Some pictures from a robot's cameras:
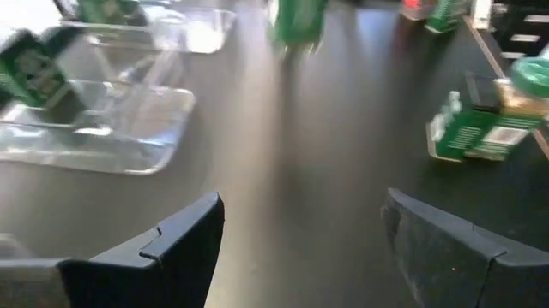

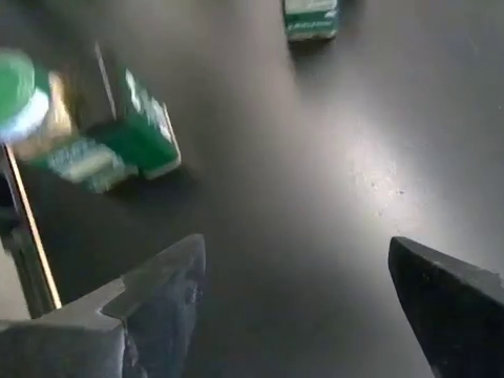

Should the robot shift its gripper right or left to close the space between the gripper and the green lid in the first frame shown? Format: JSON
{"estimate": "right"}

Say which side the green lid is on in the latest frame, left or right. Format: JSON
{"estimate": "left"}

